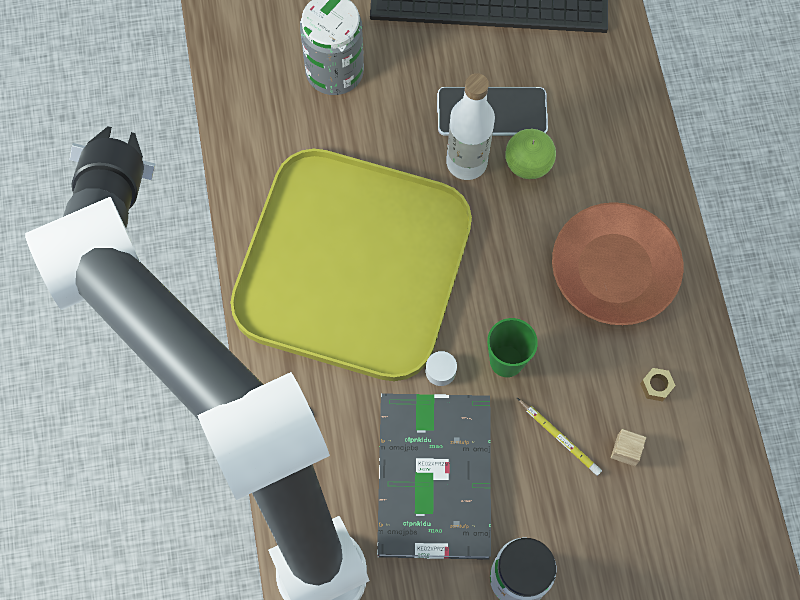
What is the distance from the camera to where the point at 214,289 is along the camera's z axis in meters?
2.77

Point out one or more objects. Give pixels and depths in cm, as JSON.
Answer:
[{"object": "jar", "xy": [332, 45], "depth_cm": 178.3}, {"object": "block", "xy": [628, 447], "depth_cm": 170.8}]

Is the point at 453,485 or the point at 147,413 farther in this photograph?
the point at 147,413

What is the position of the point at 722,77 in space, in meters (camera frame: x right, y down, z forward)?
(0.735, -0.507, 2.953)

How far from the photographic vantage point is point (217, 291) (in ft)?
9.10

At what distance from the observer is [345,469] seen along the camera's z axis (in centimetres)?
173.2

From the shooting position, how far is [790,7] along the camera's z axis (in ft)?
9.89

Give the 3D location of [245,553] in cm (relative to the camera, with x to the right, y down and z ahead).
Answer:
(-30.9, 50.7, 259.1)

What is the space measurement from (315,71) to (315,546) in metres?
0.74

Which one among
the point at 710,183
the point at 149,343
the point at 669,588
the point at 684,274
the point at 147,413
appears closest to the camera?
the point at 149,343

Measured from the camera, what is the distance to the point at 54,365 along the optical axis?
8.913ft

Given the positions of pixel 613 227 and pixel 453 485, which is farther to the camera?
pixel 613 227

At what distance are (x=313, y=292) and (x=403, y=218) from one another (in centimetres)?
16.9

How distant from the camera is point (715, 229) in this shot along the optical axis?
282.9 centimetres

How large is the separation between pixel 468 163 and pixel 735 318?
115.1cm

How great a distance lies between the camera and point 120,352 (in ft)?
8.95

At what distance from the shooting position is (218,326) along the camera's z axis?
9.015 ft

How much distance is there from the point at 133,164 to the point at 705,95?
1807 mm
